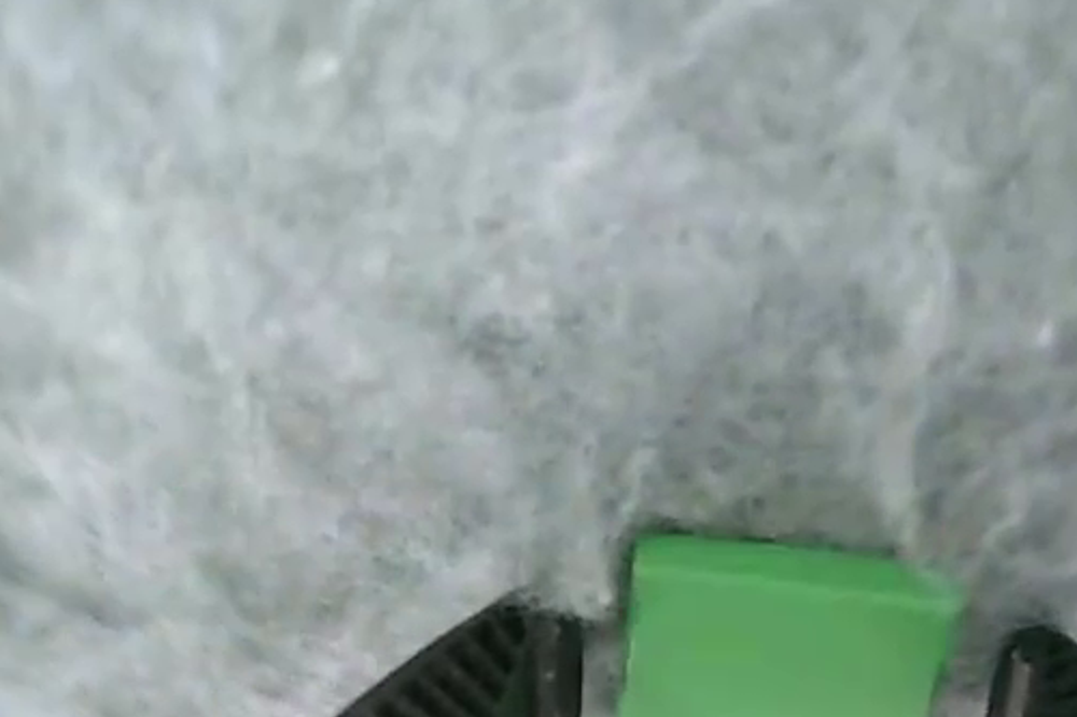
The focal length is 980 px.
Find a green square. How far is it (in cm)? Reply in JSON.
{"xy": [776, 679], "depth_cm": 11.1}
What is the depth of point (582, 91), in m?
0.088
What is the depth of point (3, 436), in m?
0.113
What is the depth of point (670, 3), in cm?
8.4
